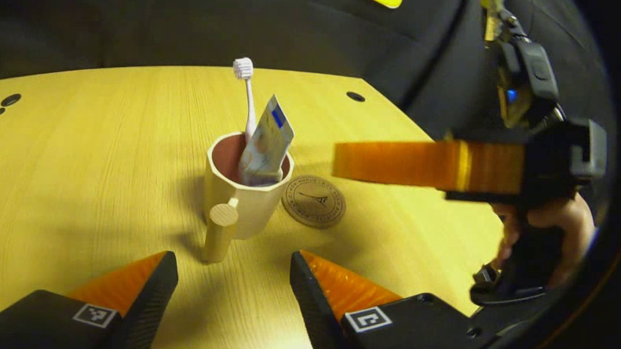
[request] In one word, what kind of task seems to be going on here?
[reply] Tidying
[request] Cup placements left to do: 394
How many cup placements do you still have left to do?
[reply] I have 394 cup placements left to do.
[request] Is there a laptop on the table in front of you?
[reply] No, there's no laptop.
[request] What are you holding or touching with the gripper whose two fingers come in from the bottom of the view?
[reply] I'm not holding or touching anything with it; the fingers are open and empty.
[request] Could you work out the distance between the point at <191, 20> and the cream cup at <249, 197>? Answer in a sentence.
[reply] Measured point to point, the point at <191, 20> and the cream cup at <249, 197> are 17 inches apart.
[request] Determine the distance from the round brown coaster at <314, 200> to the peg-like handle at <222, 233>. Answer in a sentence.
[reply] Going straight from the round brown coaster at <314, 200> to the peg-like handle at <222, 233> covers 7 inches.
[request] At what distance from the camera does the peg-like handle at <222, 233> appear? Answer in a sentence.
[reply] The distance from the camera to the peg-like handle at <222, 233> is 7 inches.
